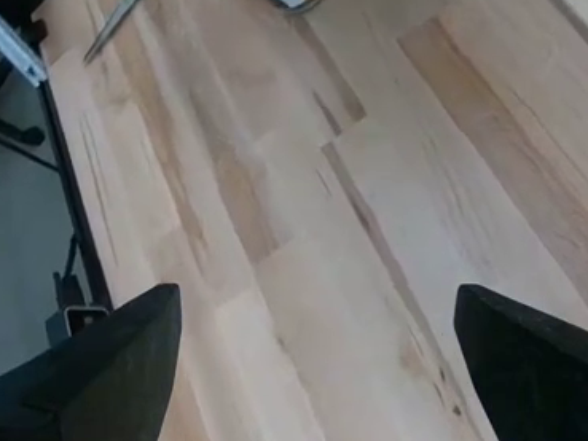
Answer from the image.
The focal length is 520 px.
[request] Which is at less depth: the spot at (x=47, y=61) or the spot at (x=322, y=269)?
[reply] The spot at (x=322, y=269).
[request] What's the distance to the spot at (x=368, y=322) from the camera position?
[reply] Around 0.341 m.
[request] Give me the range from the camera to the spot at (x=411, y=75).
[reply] Around 0.360 m.
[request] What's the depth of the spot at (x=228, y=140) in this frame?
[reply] Around 0.425 m.
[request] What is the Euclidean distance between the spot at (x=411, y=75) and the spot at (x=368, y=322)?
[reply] Around 0.171 m.
